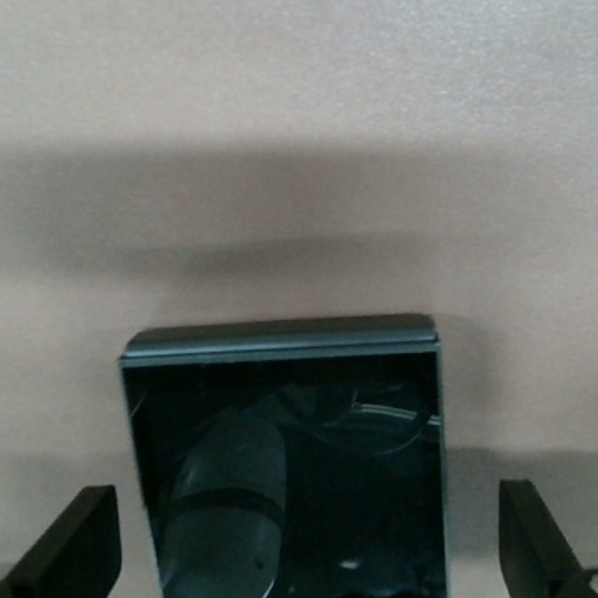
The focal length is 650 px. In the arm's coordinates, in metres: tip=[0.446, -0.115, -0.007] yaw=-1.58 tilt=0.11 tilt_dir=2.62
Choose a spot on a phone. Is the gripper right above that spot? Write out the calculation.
Phone: pixel (287, 485)
Where the gripper would land: (309, 495)
Error right in the picture ≈ -0.003 m
Error up in the picture ≈ 0.014 m
Picture right, in the arm's axes = (cos(yaw), sin(yaw)) = (cos(-1.58), sin(-1.58)) = (-0.009, -1.000)
Picture up, in the arm's axes = (-sin(yaw), cos(yaw)) = (1.000, -0.009)
Move = error right · picture right + error up · picture up = -0.003 · (-0.009, -1.000) + 0.014 · (1.000, -0.009) = (0.014, 0.003) m
Target = tip + move = (0.446, -0.115) + (0.014, 0.003) = (0.460, -0.112) m
Length of the move = √(0.014² + 0.003²) = 0.014 m
Lined up (within 0.02 m)? 0.014 < 0.02, so yes
